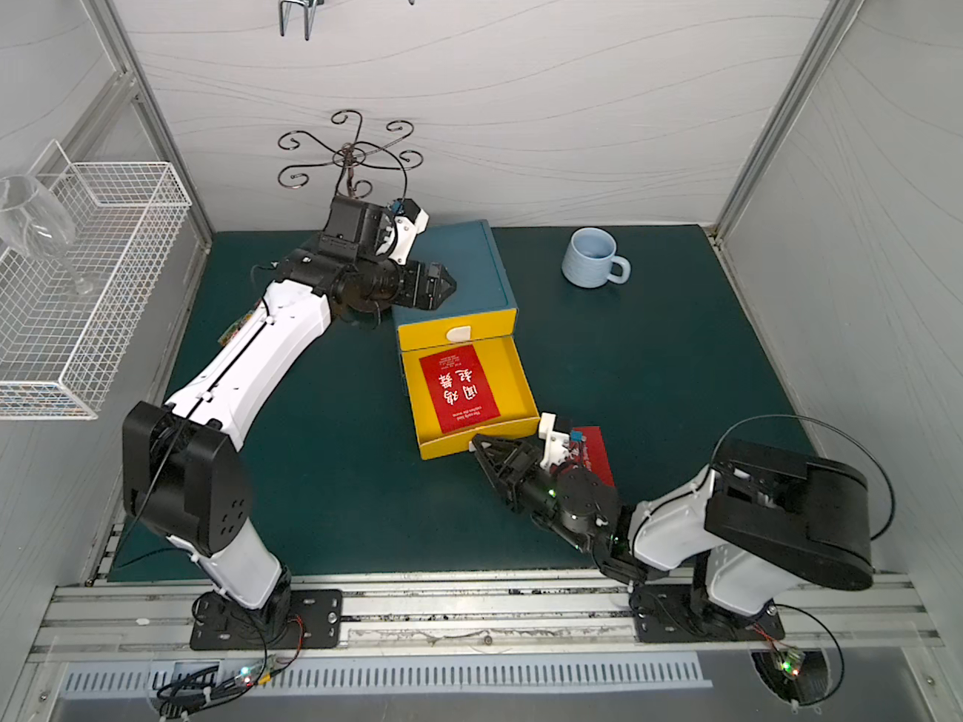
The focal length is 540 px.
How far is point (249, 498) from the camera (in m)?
0.498
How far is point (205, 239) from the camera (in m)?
1.245
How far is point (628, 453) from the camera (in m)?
0.935
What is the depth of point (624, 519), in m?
0.686
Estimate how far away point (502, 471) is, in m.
0.735
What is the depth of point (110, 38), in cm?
88.6
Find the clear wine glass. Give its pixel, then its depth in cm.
(31, 221), 67.3 cm
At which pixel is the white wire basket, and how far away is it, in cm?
(16, 332), 67.3 cm
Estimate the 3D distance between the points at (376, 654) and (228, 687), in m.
0.186
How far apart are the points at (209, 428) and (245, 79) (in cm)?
73.5
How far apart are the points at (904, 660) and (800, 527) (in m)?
0.515
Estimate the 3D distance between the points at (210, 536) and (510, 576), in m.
0.515
